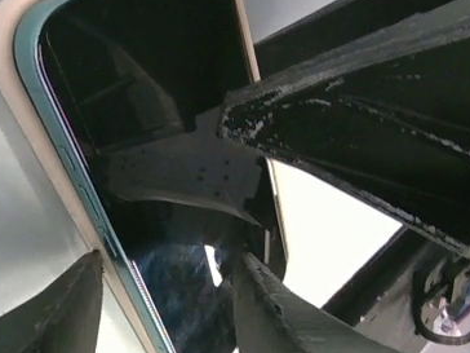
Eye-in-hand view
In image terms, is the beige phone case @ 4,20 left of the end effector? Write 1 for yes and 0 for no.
1
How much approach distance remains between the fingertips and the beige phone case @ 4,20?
around 2.4 centimeters
